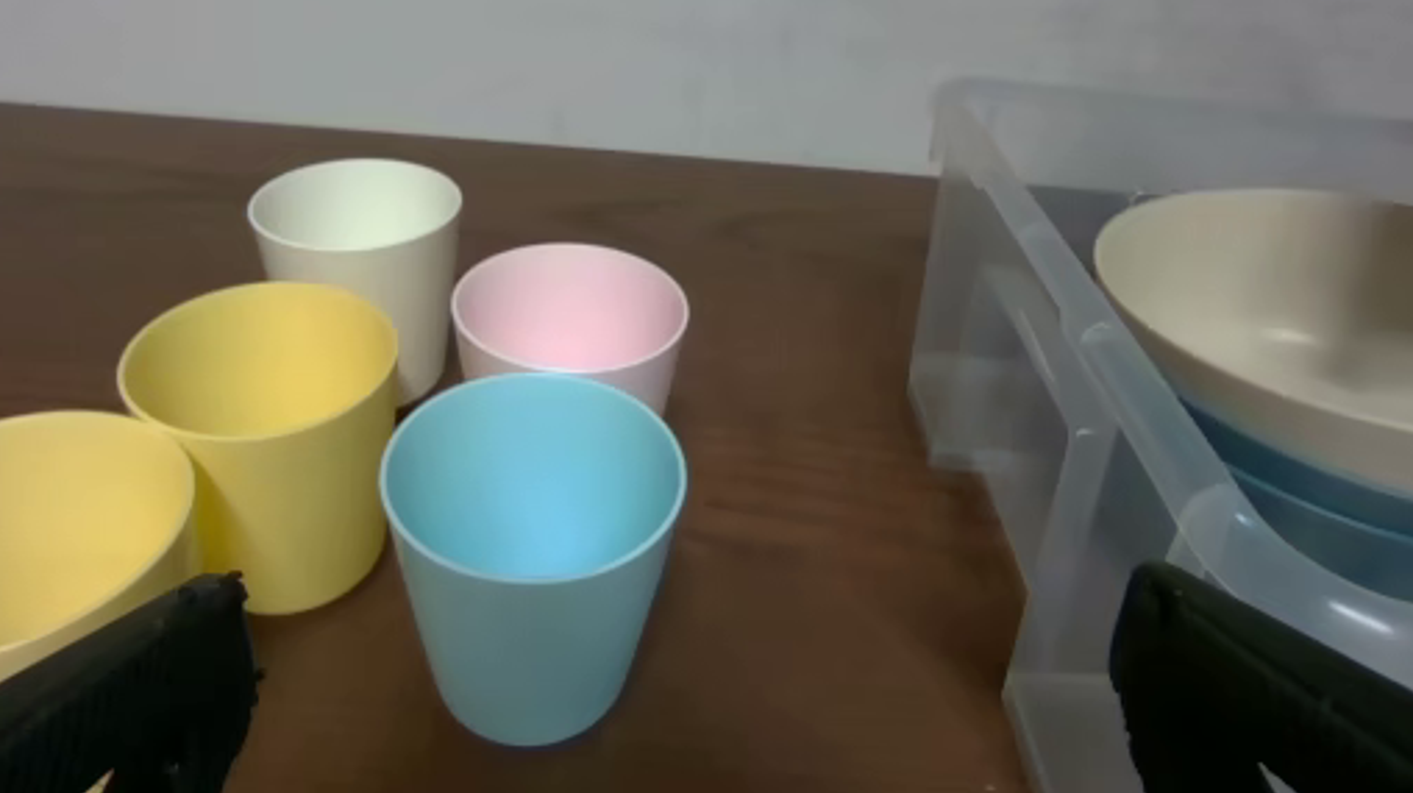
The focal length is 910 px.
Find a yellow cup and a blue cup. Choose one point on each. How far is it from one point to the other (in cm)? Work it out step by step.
Yellow cup: at (254, 374), depth ≈ 29.6 cm
Blue cup: at (532, 463), depth ≈ 27.2 cm
Gap across the image ≈ 9.8 cm
Depth gap = 29.6 − 27.2 = 2.4 cm
Total distance = √(gap across the image² + depth gap²) = √(9.8² + 2.4²) = 10.1 cm
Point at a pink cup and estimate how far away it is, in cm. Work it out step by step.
Location: (563, 307)
Edges: (455, 298), (680, 337)
Size in pixels = √((680 − 455)² + (337 − 298)²) = 228 px
Real size ≈ 7.6 cm
Depth = focal length × real size / size in pixels = 910 × 7.6 / 228 = 30.3 cm
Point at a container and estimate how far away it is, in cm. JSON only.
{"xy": [1069, 151], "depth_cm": 37.2}
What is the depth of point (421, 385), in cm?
37.0
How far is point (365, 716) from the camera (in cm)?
25.8
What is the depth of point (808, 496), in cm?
34.9
